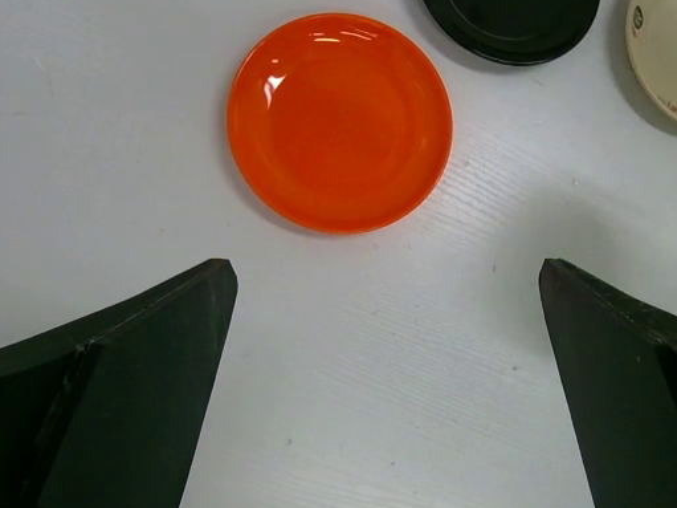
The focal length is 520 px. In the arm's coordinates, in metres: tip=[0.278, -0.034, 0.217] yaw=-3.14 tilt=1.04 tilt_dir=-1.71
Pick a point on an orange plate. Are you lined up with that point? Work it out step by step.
Orange plate: at (341, 112)
Where the gripper would land if it went straight down: (327, 278)
Offset right in the picture ≈ 0.006 m
Offset up in the picture ≈ 0.112 m
Picture right, in the arm's axes = (cos(yaw), sin(yaw)) = (cos(-3.14), sin(-3.14)) = (-1.000, -0.002)
Picture up, in the arm's axes = (-sin(yaw), cos(yaw)) = (0.002, -1.000)
Move = offset right × picture right + offset up × picture up = 0.006 × (-1.000, -0.002) + 0.112 × (0.002, -1.000) = (-0.006, -0.112) m
Target = tip + move = (0.278, -0.034) + (-0.006, -0.112) = (0.272, -0.146) m
Distance to move = √((-0.006)² + (-0.112)²) = 0.112 m
Lined up (within 0.02 m)? 0.112 ≥ 0.02, so no
